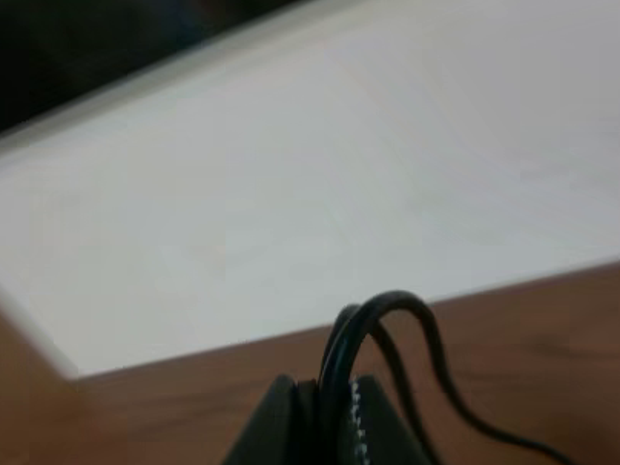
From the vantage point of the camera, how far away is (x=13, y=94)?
65.4cm

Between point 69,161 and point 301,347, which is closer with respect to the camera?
point 69,161

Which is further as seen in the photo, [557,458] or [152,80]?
[152,80]

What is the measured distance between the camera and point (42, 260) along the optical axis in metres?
0.668

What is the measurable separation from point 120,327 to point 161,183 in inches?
10.25

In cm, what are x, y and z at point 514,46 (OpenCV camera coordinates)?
(19.0, -17.2, 45.2)

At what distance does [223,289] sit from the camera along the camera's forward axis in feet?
2.152

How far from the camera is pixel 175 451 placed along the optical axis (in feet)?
1.934

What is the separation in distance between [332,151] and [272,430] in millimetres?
473

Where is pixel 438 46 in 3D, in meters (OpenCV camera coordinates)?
(0.120, -0.174, 0.459)

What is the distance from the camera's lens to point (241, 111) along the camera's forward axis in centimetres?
51.8

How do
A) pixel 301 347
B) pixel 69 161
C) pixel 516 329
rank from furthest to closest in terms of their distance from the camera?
pixel 301 347 > pixel 69 161 > pixel 516 329

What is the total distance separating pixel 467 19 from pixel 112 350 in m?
0.649

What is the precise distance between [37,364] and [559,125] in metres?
0.800

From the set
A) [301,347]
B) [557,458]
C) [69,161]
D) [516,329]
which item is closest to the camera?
[557,458]

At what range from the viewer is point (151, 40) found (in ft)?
1.962

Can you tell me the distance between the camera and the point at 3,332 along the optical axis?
0.757 meters

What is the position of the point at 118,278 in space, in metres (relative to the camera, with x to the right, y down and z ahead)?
(-0.252, 0.061, 0.668)

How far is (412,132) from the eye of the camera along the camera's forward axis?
20.01 inches

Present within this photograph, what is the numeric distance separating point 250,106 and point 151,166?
0.463ft

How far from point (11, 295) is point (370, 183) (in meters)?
0.535

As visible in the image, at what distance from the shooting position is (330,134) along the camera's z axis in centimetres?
52.0
